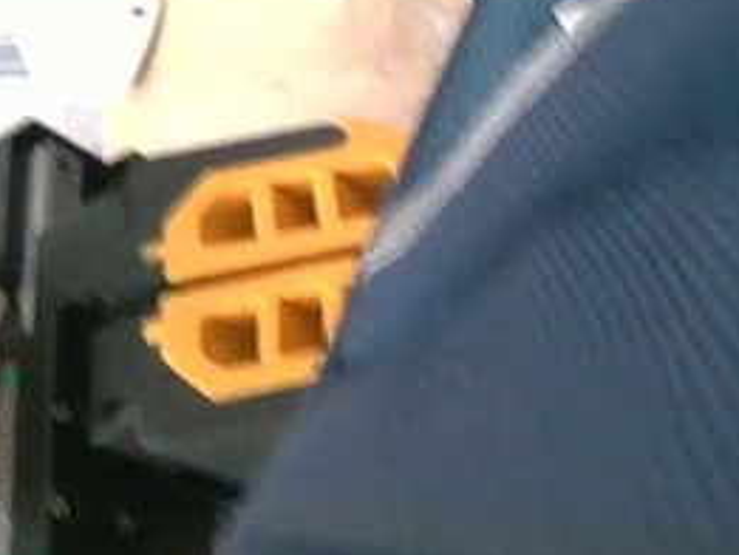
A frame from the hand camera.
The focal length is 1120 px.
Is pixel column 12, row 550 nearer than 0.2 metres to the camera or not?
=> yes
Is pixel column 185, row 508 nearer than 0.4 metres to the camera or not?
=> yes
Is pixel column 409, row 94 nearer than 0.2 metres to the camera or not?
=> no
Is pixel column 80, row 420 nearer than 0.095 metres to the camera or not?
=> no
